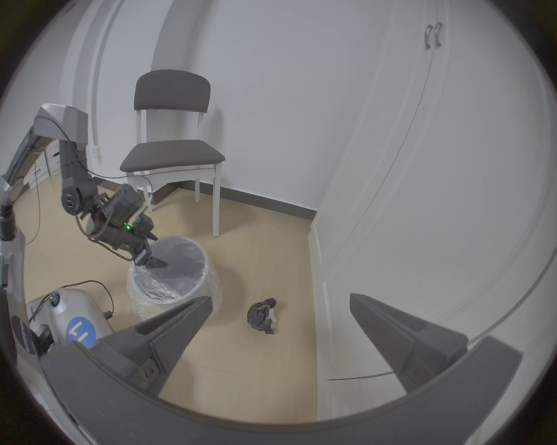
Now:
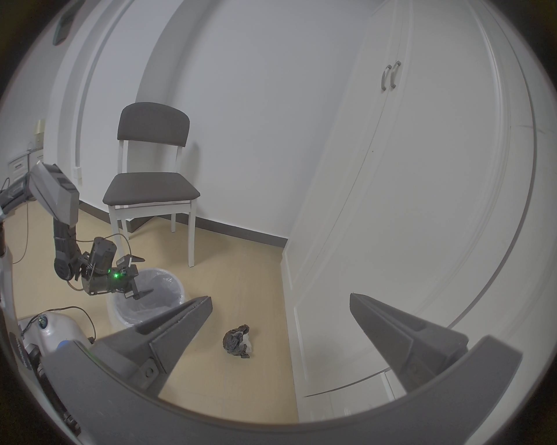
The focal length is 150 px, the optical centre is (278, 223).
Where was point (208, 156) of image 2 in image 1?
[232, 122]
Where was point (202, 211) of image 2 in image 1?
[227, 180]
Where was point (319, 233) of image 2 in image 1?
[358, 201]
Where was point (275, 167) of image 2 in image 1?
[305, 132]
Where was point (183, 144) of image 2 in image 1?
[204, 110]
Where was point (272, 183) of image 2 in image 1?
[302, 149]
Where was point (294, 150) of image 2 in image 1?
[326, 113]
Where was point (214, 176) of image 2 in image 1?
[239, 142]
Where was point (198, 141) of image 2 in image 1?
[221, 107]
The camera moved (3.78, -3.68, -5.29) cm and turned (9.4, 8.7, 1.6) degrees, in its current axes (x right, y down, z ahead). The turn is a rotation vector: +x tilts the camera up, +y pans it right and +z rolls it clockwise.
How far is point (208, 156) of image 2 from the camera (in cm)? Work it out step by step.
In image 1: (232, 122)
Lens distortion: too large to triangulate
Estimated depth ≈ 88.2 cm
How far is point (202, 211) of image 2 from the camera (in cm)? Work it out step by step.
In image 1: (227, 180)
Lens distortion: small
Without the rotation = (227, 180) rotated by (-9.4, -8.7, -1.6) degrees = (201, 206)
Shift in y = 206 - 211 = -5 px, too small to triangulate
Estimated depth ≈ 104.8 cm
